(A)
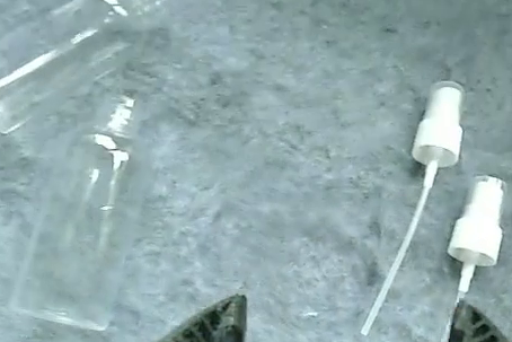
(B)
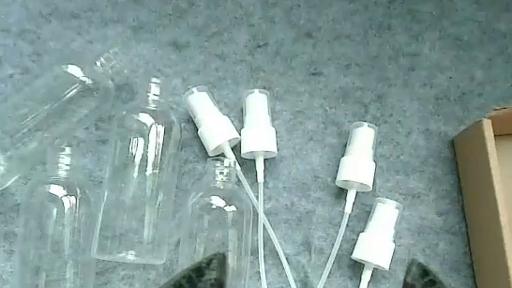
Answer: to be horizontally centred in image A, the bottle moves right.
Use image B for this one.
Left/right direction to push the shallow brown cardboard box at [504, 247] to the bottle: left.
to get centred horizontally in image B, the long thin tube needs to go left.
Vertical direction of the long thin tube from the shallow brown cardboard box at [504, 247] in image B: up
